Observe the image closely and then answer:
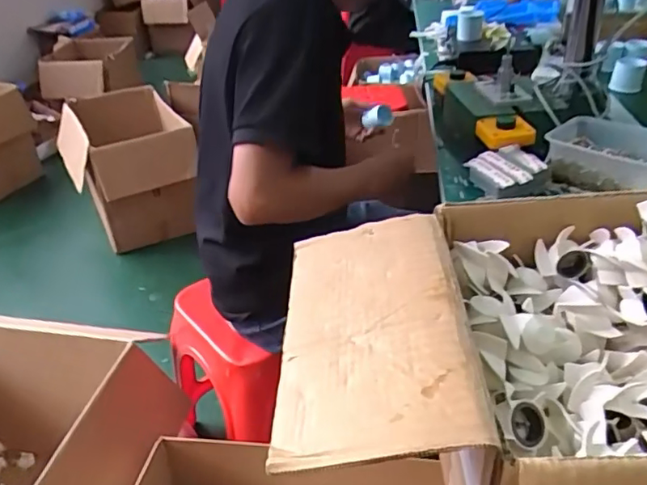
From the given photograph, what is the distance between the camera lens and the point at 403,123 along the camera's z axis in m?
1.47

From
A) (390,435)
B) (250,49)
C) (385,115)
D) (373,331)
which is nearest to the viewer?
(390,435)

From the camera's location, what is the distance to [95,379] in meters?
1.03

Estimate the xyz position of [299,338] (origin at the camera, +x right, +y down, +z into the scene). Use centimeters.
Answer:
(-1.4, 5.7, 33.5)

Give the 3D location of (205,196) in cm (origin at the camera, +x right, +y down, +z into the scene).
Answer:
(-18.5, -7.2, 88.5)

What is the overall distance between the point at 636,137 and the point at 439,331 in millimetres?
625

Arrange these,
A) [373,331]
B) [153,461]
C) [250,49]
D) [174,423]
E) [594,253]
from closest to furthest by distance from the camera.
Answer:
[373,331] → [594,253] → [250,49] → [153,461] → [174,423]

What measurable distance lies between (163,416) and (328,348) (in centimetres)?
82.3

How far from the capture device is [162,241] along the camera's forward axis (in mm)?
2097

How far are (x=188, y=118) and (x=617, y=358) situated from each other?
190.2 cm

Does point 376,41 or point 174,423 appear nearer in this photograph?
point 174,423

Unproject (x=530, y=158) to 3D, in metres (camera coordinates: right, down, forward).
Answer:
(0.277, -0.113, 0.756)

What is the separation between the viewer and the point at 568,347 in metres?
0.35

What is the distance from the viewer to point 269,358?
0.94 metres

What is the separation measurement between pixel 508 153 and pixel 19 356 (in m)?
0.94

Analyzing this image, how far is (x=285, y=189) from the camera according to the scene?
79.3 centimetres

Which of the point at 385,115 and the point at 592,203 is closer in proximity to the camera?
the point at 592,203

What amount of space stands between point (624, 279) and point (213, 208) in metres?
0.64

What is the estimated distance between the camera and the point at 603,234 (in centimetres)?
39.7

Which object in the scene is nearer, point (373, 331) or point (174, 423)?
point (373, 331)

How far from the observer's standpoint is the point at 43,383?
104.9cm

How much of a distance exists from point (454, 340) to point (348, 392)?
0.06 metres

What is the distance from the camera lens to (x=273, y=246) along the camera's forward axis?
814 millimetres
